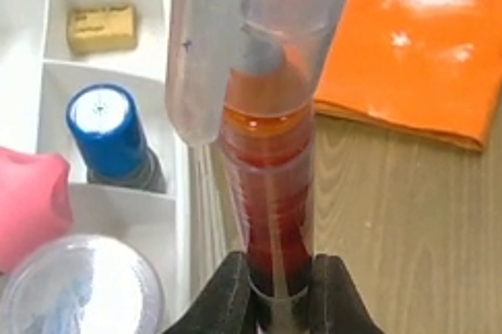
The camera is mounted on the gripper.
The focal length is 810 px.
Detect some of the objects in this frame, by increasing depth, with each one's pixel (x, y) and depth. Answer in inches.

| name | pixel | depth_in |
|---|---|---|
| blue cap bottle | [104, 122] | 12.5 |
| yellow eraser | [110, 27] | 16.1 |

